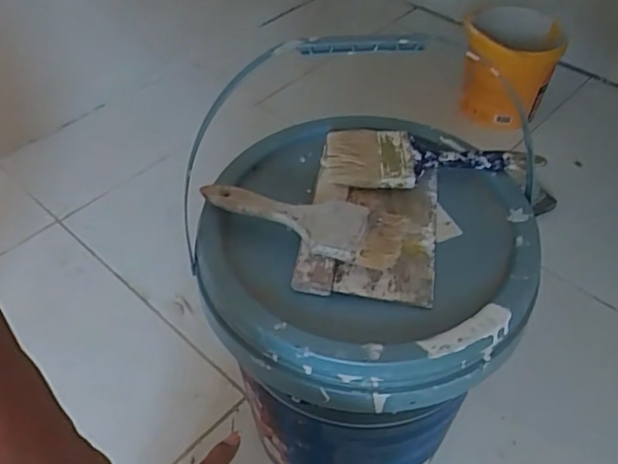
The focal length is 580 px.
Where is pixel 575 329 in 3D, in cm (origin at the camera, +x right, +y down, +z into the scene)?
(44.6, 16.4, 96.7)

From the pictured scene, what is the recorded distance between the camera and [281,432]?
2.072 feet

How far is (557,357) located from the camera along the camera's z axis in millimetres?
897

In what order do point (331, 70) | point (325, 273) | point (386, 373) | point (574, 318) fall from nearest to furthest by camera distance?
point (386, 373), point (325, 273), point (574, 318), point (331, 70)

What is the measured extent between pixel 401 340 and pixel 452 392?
2.57 inches

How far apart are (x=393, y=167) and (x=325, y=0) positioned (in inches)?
56.74

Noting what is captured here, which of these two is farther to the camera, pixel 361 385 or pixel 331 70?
pixel 331 70

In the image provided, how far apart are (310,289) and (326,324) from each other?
35 millimetres

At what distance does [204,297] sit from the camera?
1.688ft

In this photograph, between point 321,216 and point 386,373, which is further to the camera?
point 321,216

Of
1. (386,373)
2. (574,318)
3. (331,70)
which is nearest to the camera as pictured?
(386,373)

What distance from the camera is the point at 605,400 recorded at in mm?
881

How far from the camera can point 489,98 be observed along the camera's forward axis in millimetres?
1252

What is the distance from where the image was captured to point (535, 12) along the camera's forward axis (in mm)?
1363

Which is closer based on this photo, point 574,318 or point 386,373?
point 386,373

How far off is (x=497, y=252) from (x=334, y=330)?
0.167 metres

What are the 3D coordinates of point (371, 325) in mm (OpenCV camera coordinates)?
(50, 74, 460)

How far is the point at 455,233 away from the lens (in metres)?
0.539

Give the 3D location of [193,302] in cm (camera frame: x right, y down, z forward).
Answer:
(-18.6, 11.3, 92.5)

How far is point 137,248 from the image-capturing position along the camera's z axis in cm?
112.9

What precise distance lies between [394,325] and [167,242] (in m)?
0.730

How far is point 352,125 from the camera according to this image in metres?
0.630
